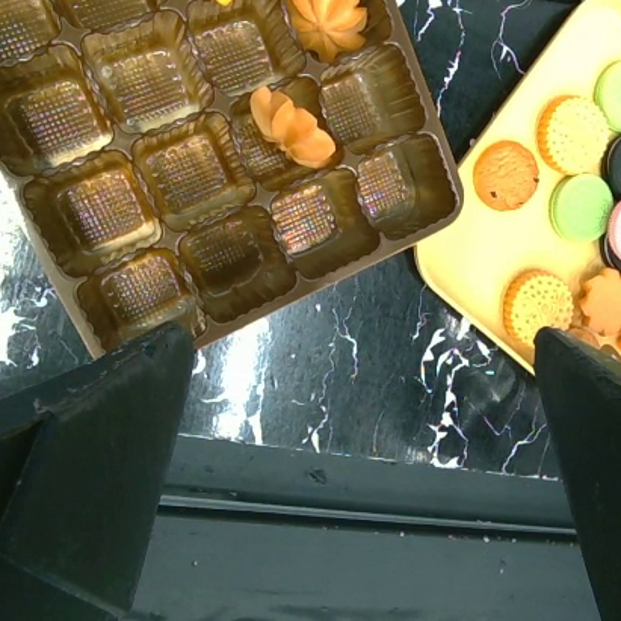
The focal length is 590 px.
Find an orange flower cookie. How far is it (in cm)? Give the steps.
Pixel: (605, 304)
Endpoints: (601, 333), (613, 270)
Size in the image = √((613 − 601)² + (333 − 270)²) = 64 px
Real size ≈ 4.2 cm
Distance = focal length × real size ÷ size in the image = 590 × 4.2 ÷ 64 = 38.7 cm
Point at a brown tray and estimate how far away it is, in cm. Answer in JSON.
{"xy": [101, 80], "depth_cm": 26.3}
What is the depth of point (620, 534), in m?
0.10
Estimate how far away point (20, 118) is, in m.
0.26
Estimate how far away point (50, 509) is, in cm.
8.2
